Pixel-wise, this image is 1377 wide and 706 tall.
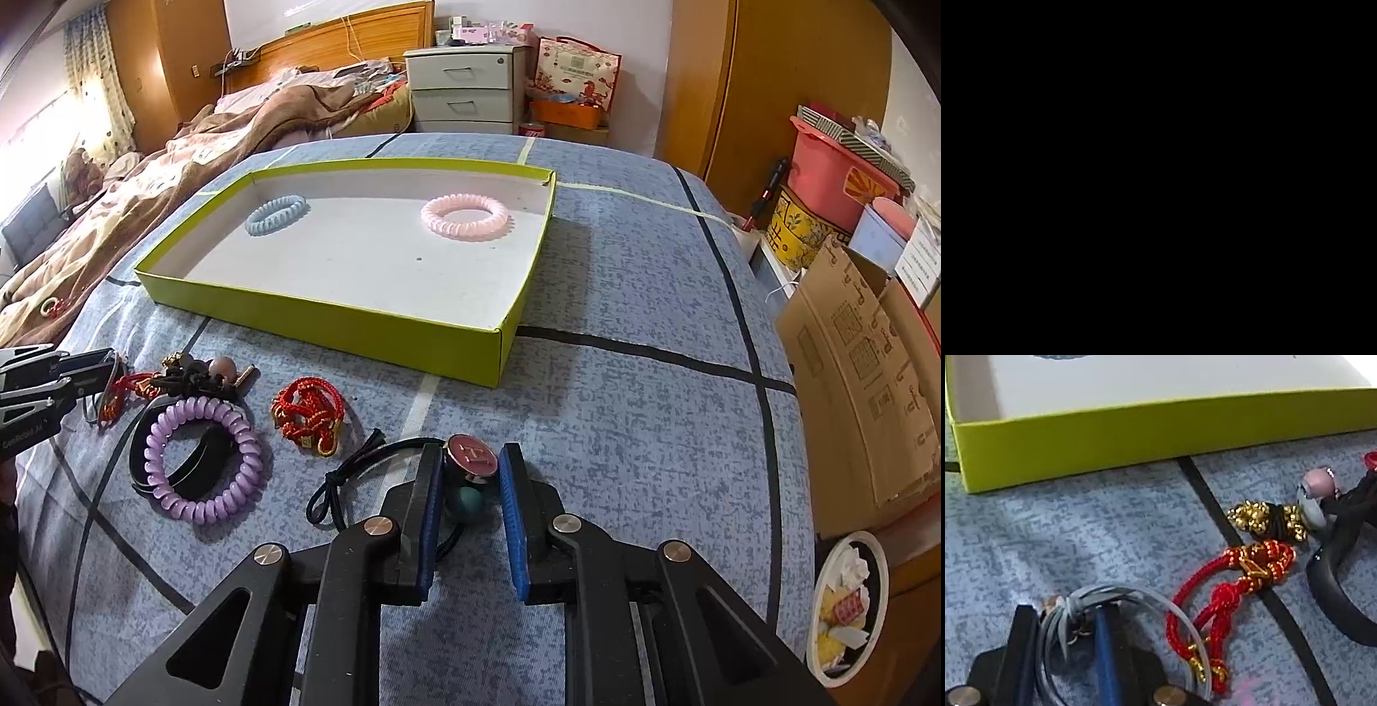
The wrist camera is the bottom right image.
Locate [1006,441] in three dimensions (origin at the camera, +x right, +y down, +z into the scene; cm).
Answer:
(-5.1, -3.0, 12.9)

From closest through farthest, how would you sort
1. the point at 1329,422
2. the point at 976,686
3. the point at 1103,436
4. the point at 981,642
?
the point at 976,686 < the point at 981,642 < the point at 1103,436 < the point at 1329,422

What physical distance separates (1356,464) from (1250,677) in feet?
0.443

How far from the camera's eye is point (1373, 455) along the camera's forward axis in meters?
0.202

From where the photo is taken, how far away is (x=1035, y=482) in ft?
0.503

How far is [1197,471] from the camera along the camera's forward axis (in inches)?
6.89

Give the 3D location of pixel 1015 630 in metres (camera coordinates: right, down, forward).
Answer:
(-0.036, 0.026, 0.098)

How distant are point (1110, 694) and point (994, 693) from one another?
0.024 metres

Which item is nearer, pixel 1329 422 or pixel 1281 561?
pixel 1281 561

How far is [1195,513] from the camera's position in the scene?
0.530 feet

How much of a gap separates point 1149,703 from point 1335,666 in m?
0.085

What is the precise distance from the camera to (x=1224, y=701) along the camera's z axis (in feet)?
0.391

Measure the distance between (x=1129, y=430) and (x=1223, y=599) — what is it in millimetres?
69

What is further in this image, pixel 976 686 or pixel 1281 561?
pixel 1281 561

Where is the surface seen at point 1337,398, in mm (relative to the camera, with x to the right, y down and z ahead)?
(90, -61, 183)

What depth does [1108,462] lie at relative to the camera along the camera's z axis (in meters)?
0.159

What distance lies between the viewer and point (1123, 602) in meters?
0.131

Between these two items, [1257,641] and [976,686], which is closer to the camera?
[976,686]

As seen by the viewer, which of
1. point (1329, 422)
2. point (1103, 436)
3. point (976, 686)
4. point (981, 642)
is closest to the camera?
point (976, 686)

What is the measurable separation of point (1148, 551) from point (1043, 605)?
0.137ft

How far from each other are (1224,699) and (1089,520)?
0.256 feet

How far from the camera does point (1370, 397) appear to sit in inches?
7.62

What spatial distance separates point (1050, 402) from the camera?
181 mm
